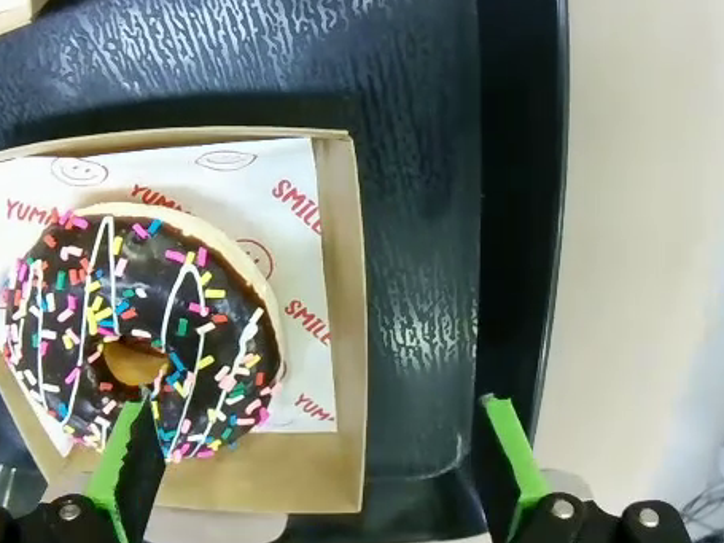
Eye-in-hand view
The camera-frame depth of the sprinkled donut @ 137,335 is 16.0 centimeters.
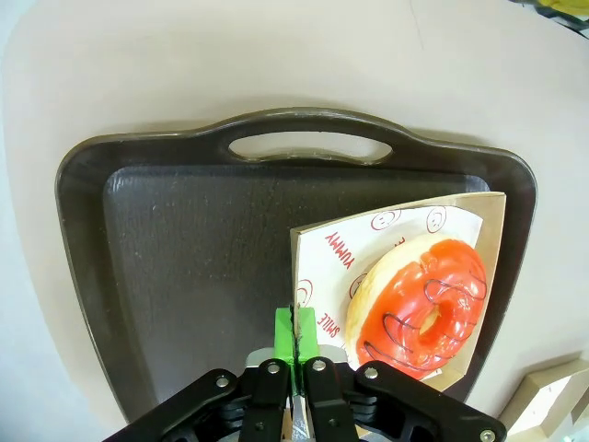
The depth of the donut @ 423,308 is 14.9 centimeters.
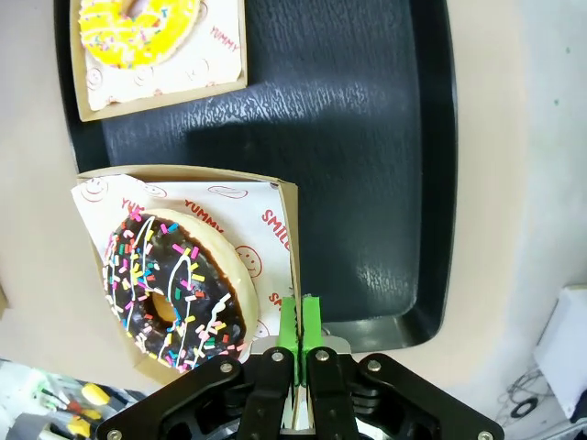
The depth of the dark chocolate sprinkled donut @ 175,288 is 14.3 centimeters.
